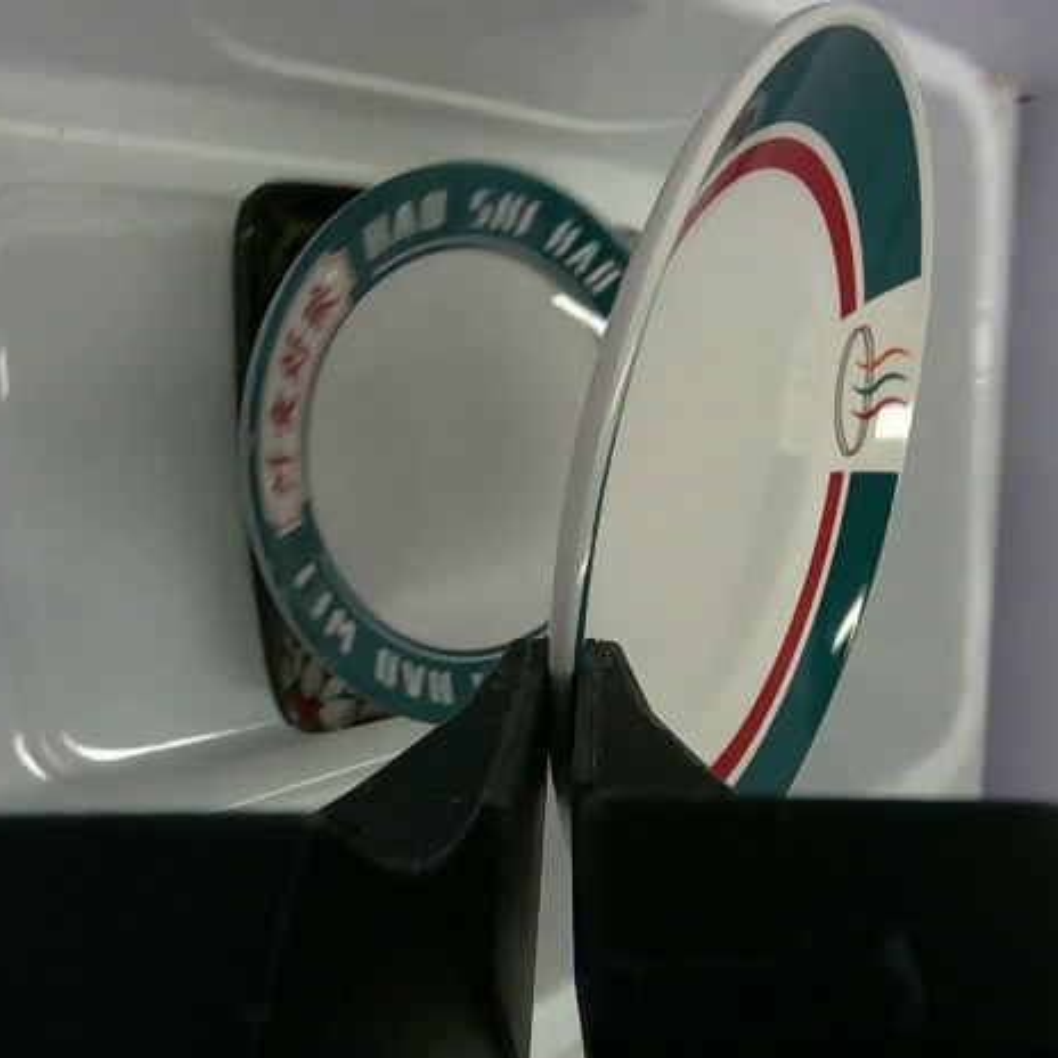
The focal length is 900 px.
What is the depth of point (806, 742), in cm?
26.5
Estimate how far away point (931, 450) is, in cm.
40.9
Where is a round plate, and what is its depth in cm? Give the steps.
Location: (427, 340)
Edge pixels: (353, 690), (470, 165)
Size in pixels = √((470 - 353)² + (690 - 165)²) = 538 px
Real size ≈ 17.6 cm
Distance from the camera = focal length × real size / size in pixels = 900 × 17.6 / 538 = 29.4 cm
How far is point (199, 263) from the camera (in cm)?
29.2
